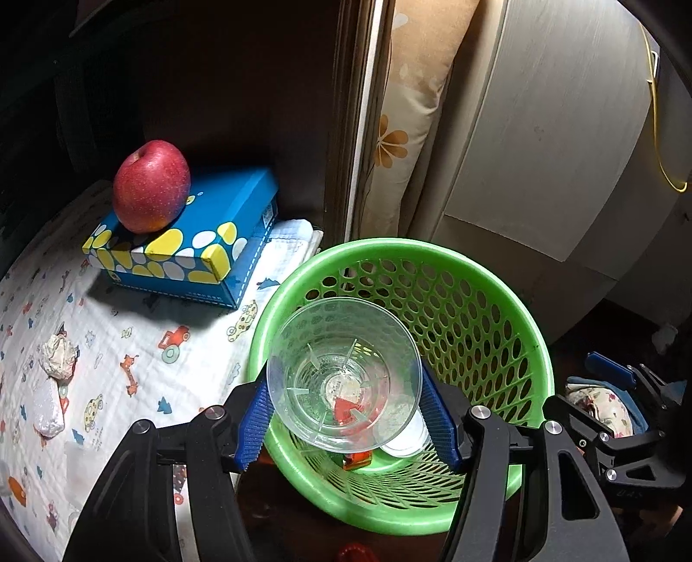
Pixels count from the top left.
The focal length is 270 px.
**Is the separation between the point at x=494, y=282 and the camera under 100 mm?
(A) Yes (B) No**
(B)

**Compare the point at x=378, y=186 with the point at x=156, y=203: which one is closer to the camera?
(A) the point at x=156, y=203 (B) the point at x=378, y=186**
(A)

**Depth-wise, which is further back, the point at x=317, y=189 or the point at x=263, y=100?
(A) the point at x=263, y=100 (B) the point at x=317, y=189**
(B)

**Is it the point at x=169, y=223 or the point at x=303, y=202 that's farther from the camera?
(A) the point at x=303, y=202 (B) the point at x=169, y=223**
(A)

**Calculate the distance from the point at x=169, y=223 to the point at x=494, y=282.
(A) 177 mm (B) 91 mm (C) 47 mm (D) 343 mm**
(D)

